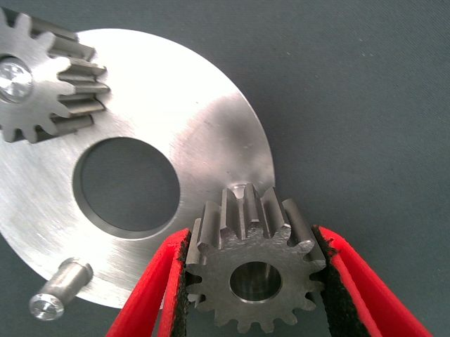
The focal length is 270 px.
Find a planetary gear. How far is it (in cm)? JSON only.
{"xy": [255, 254], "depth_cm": 7.7}
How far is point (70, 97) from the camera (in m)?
0.10
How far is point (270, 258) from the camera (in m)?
0.08
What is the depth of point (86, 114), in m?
0.10
